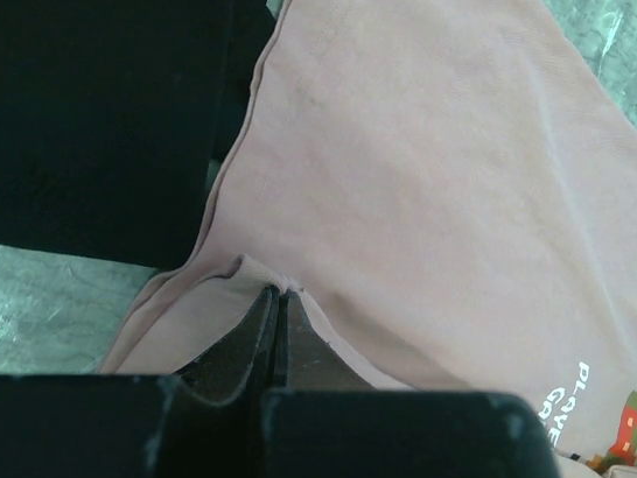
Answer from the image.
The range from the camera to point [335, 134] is 8.6 inches.
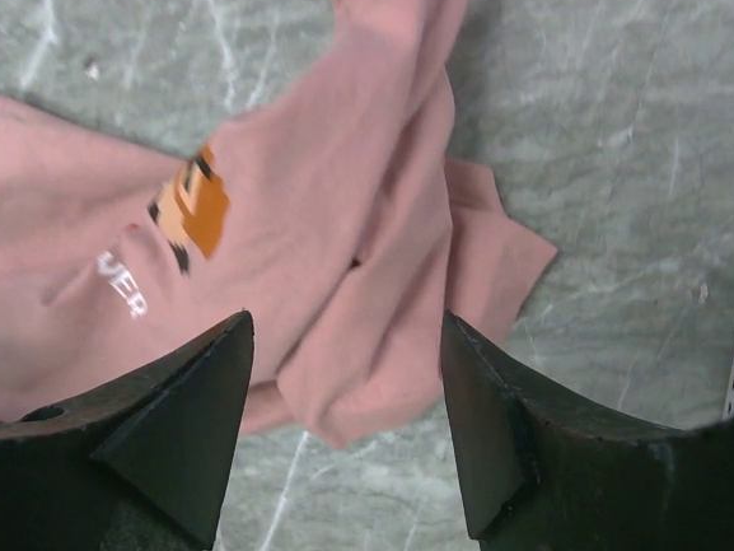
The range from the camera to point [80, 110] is 12.1 inches.
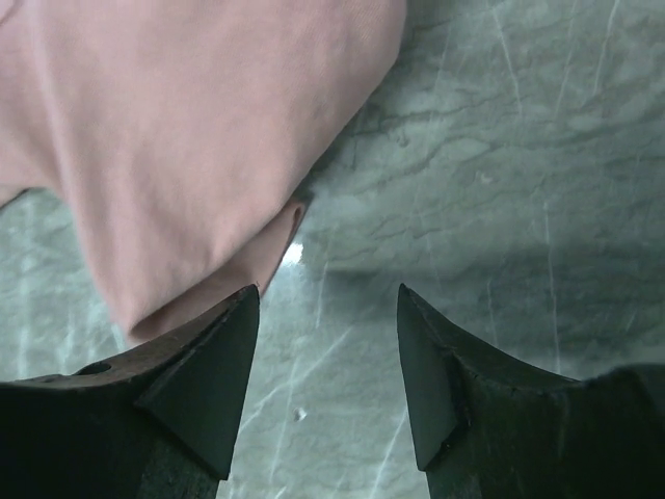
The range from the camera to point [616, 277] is 5.7 inches.
